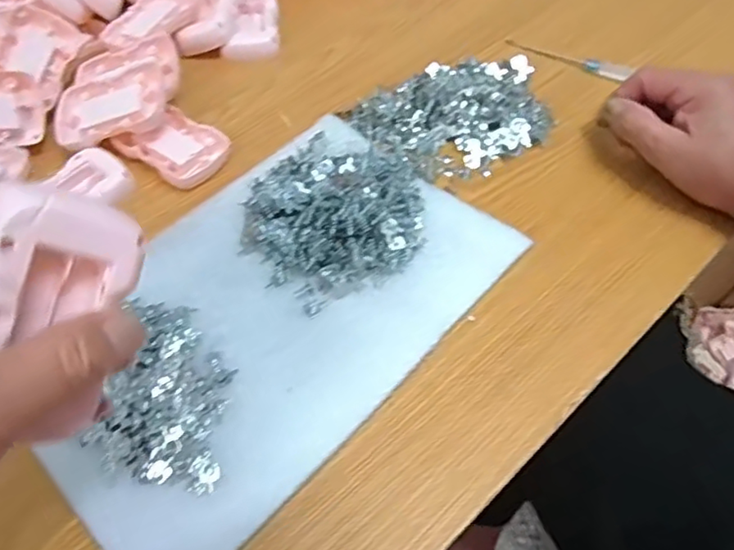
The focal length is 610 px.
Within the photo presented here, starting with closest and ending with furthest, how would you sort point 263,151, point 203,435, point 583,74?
point 203,435 → point 263,151 → point 583,74

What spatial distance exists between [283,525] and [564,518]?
276mm

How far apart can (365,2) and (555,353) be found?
15.73 inches

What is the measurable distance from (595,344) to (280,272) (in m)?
0.20

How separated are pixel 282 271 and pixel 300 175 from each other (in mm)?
75

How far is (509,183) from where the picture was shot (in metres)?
0.46

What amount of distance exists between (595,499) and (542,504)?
43 millimetres

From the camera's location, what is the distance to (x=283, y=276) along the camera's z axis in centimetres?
38.4

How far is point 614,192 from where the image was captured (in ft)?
1.51

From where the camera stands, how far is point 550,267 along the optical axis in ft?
1.37

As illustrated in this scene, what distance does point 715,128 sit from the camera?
413mm

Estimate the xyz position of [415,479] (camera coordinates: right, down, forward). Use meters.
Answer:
(0.025, 0.109, 0.328)

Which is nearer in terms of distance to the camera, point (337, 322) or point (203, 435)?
point (203, 435)

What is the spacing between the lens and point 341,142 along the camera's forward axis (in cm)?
45.8

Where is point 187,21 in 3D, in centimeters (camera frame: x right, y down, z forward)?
(-16.0, -22.5, 52.5)

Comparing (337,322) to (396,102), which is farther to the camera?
(396,102)

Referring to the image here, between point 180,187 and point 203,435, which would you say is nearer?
point 203,435

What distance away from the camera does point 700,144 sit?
0.42m

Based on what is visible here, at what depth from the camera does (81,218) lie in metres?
0.19

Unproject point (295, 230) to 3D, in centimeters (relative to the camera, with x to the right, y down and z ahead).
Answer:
(-4.7, -2.9, 39.3)

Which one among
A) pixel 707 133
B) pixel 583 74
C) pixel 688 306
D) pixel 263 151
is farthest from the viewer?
pixel 688 306

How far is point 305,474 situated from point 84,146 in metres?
0.30

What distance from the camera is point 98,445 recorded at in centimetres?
31.7
